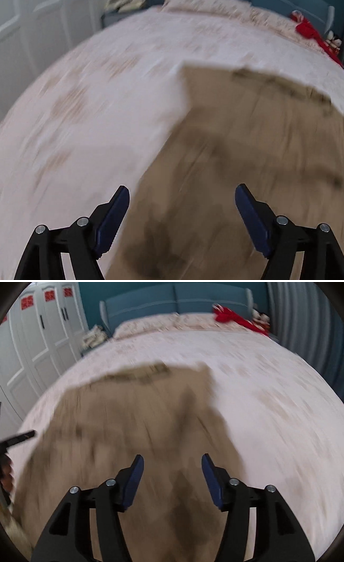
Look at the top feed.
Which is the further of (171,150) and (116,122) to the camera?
(116,122)

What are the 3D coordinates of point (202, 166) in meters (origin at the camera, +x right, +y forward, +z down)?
(0.035, 0.182, 0.029)

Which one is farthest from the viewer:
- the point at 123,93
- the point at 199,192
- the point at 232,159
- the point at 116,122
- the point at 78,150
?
the point at 123,93

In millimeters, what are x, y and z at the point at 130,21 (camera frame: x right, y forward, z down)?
(-225, 685, -619)

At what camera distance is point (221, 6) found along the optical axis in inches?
33.61

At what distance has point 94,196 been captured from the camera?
178 mm

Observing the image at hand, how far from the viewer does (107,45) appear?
0.459 meters

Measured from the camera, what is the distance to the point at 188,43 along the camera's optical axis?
46.7 cm

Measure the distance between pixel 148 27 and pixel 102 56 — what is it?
322mm

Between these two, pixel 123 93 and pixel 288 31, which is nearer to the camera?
pixel 123 93

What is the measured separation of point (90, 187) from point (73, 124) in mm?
123

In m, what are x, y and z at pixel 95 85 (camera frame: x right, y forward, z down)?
(-0.165, 0.315, -0.118)

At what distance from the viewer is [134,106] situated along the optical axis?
0.273 metres

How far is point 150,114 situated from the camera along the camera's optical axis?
0.861 ft

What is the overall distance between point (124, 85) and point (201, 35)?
0.423m

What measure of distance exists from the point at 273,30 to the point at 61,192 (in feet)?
4.574

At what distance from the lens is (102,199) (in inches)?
6.96

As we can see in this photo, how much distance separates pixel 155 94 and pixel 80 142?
156mm

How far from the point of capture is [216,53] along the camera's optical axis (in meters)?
0.426

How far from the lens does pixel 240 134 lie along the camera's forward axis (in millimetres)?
205

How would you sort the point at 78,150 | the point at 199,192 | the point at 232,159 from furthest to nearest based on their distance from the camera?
the point at 78,150 → the point at 232,159 → the point at 199,192

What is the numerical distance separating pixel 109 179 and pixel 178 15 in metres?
1.004

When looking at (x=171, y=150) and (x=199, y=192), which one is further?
(x=171, y=150)
